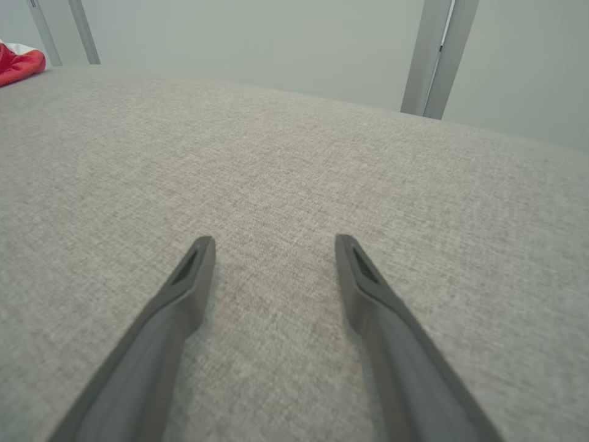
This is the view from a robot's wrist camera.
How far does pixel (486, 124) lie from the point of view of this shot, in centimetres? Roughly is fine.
Roughly 52 centimetres
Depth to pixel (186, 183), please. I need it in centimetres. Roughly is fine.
Roughly 15 centimetres
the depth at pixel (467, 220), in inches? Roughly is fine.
Roughly 5 inches
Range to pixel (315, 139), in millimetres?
Roughly 194 millimetres
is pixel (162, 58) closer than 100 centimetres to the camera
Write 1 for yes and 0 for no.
1
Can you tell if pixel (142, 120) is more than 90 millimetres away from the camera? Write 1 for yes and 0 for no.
1
